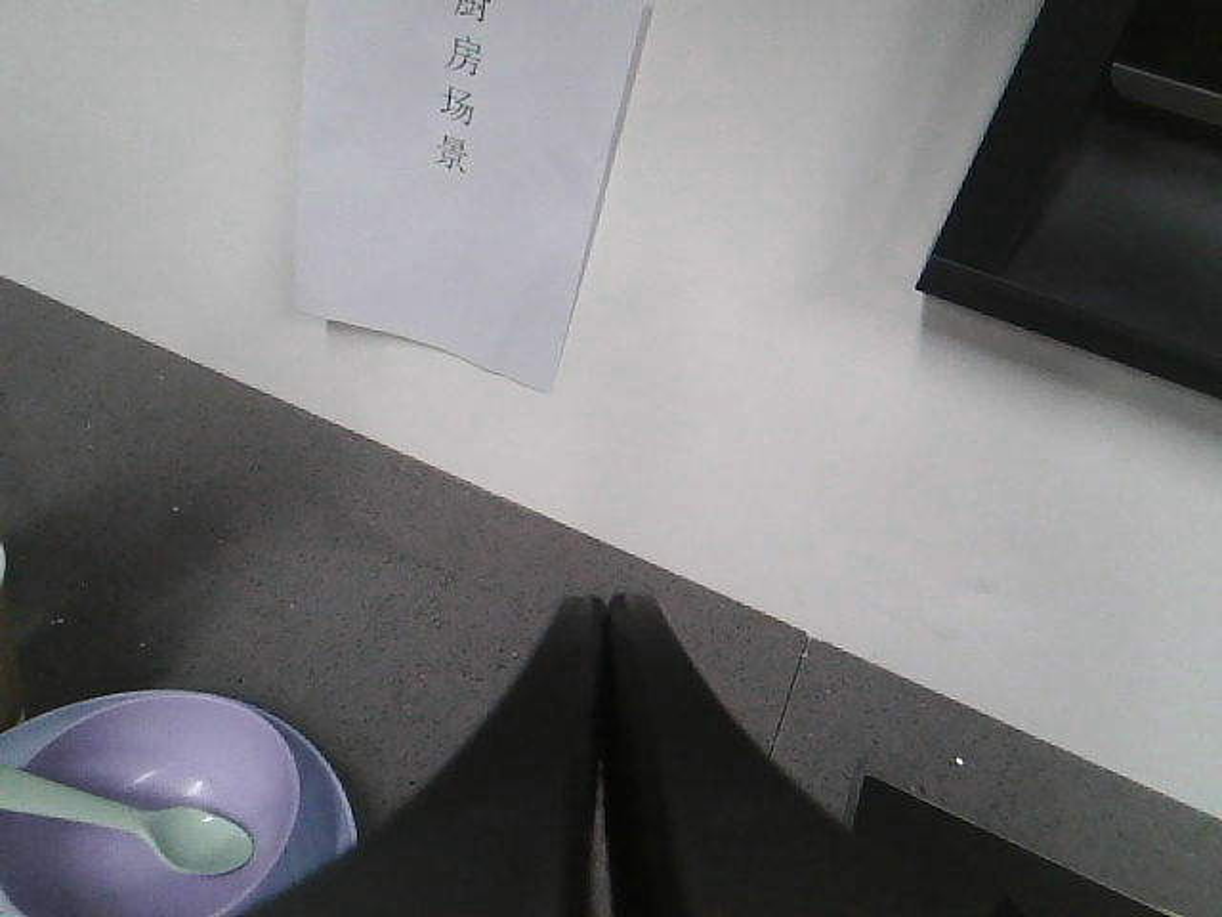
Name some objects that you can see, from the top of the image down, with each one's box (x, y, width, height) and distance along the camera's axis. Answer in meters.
- white paper sheet: [296, 0, 347, 390], 0.621 m
- black shelf: [918, 0, 304, 397], 0.458 m
- blue bowl: [0, 692, 355, 225], 0.480 m
- purple bowl: [0, 695, 300, 222], 0.511 m
- light green spoon: [0, 766, 254, 109], 0.478 m

